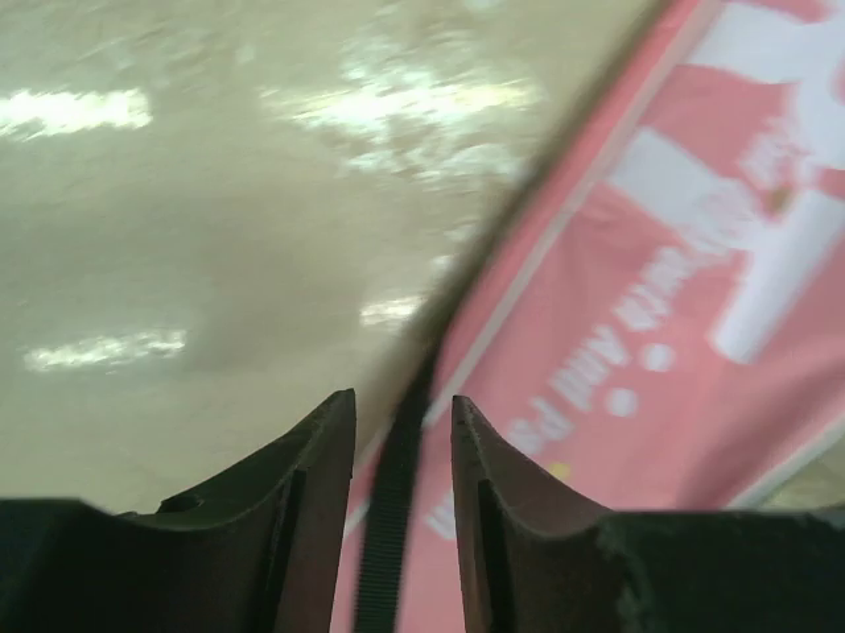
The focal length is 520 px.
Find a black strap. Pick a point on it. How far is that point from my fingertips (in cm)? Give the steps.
Where the fingertips would meet: pixel (402, 405), depth: about 14.8 cm
Black strap: pixel (391, 495), depth: about 22.2 cm
Ahead = object depth - fingertip depth = 22.2 - 14.8 = 7.4 cm
Right of the fingertips: about -0.9 cm
Down from the fingertips: about 5.1 cm
Distance = sqrt(ahead^2 + right^2 + down^2) = sqrt(7.4^2 + (-0.9)^2 + 5.1^2) = 9.0 cm
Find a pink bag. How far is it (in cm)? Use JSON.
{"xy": [650, 342], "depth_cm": 22.3}
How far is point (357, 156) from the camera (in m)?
0.209
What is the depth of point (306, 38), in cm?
19.3
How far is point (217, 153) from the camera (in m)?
0.194
